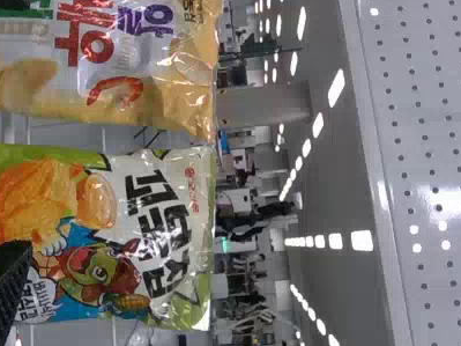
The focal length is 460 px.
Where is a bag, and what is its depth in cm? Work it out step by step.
Pixel: (119, 227)
Opposite edges: (68, 319), (81, 150)
Span in the image = sqrt((81 - 68)**2 + (319 - 150)**2) = 169 px
Actual span ~ 13.3 cm
Distance from the camera = focal length * actual span / span in the image = 460 * 13.3 / 169 = 36.2 cm
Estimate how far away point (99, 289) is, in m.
0.355
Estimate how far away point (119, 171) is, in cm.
38.6
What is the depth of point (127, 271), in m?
0.360
